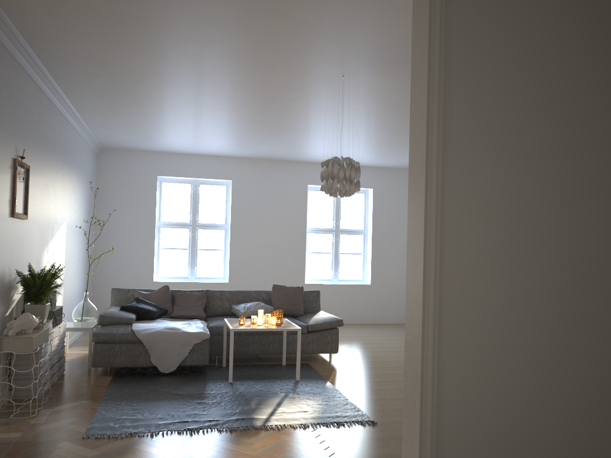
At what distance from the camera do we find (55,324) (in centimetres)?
472

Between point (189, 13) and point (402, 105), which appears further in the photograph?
point (402, 105)

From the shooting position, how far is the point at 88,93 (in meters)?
5.38

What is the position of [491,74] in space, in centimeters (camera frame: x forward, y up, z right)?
(198, 61, 70)

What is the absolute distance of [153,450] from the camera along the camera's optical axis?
3216 millimetres

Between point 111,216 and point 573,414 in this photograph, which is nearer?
point 573,414

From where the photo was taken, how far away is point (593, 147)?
6.83 feet

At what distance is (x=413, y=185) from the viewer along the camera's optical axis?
2.00m

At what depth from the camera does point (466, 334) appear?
76.3 inches

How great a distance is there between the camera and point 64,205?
6.10 m

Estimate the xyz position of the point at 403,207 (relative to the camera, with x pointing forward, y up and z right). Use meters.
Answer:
(9.58, 0.54, 1.78)

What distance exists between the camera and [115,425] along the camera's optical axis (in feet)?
11.9

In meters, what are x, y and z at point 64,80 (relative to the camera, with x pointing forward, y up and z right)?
(5.00, 1.48, -2.28)

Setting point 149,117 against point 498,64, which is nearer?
point 498,64

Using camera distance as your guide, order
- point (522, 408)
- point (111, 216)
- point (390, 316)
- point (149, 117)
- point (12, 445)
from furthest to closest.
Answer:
point (390, 316), point (111, 216), point (149, 117), point (12, 445), point (522, 408)

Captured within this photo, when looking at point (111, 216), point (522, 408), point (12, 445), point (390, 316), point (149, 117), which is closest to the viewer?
point (522, 408)

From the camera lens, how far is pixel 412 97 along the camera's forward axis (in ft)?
6.71

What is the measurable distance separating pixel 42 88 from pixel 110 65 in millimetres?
866

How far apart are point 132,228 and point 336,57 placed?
17.6 ft

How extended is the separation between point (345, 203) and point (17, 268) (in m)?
6.12

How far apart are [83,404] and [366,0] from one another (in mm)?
3571

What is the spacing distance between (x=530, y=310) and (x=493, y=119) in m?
0.73

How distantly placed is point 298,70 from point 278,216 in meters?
4.64
